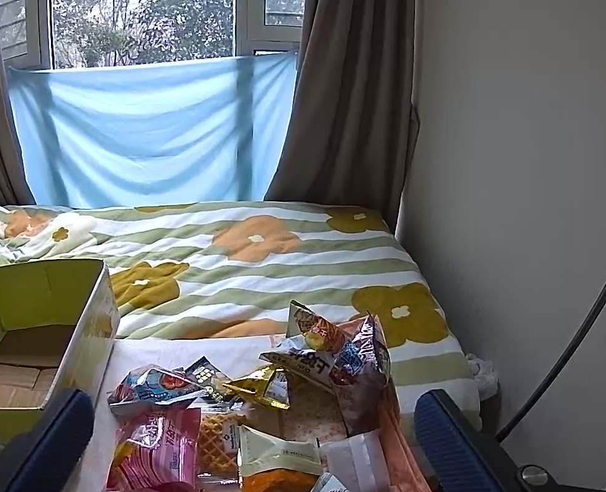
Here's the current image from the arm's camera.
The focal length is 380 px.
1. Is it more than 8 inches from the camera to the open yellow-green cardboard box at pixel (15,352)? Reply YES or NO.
YES
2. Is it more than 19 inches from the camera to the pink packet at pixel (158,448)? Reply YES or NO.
NO
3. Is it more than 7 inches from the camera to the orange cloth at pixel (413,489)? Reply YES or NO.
YES
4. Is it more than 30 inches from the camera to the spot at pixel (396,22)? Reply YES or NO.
YES
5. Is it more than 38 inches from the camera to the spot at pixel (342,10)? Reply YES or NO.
YES
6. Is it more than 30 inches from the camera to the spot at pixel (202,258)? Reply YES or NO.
YES
